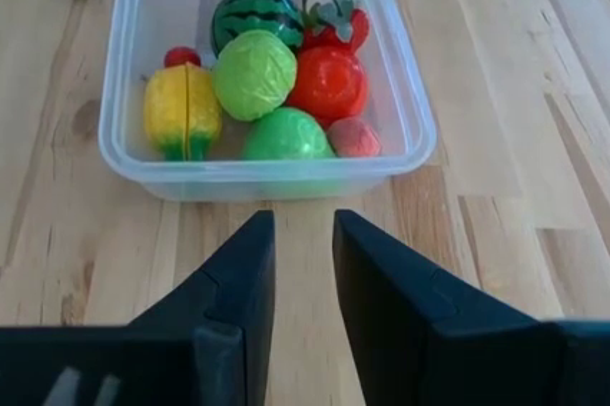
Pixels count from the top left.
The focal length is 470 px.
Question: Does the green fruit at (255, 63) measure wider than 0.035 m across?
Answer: Yep

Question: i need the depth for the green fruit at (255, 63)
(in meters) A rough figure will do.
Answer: Around 0.26 m

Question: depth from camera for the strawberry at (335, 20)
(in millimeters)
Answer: Around 303 mm

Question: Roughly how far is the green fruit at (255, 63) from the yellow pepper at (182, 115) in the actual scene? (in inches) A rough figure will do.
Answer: Around 2 in

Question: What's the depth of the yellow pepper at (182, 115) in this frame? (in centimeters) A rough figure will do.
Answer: Around 27 cm

